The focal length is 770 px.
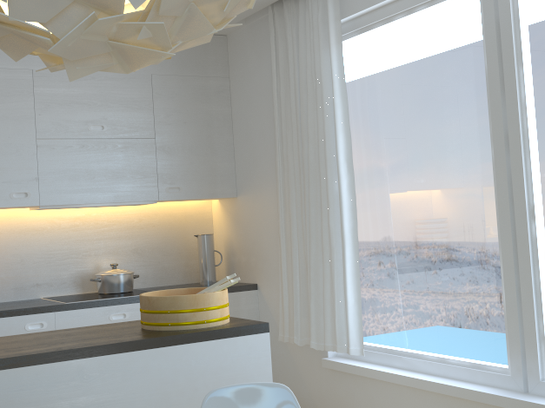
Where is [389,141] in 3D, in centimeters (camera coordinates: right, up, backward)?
(62, 34, -417)

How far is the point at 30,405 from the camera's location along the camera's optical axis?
2.62m

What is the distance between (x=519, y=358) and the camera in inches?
137

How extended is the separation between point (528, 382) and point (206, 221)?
2.84m

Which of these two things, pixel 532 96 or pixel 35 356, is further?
pixel 532 96

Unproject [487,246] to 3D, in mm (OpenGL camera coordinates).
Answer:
(987, -194, -3637)

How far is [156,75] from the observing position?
5.12 metres

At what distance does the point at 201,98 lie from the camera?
5.29m

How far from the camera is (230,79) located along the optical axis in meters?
5.41

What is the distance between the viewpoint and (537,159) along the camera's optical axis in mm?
3381

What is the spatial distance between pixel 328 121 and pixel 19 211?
2138mm

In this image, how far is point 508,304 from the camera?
3505 mm

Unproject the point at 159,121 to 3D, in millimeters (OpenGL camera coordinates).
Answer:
(-759, 557, -5117)

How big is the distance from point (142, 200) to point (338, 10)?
1764mm

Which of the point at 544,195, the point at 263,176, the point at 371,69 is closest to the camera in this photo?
the point at 544,195

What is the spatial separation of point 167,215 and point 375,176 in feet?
6.02

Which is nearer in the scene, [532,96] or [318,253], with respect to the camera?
[532,96]

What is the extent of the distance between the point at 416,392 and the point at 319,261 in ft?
2.97

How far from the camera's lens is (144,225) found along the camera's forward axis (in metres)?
5.43

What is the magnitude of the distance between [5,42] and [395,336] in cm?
344

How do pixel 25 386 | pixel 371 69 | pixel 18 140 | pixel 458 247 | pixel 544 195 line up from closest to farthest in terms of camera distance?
pixel 25 386 < pixel 544 195 < pixel 458 247 < pixel 371 69 < pixel 18 140

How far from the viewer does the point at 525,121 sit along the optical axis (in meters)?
3.41

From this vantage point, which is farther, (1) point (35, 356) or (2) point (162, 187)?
(2) point (162, 187)
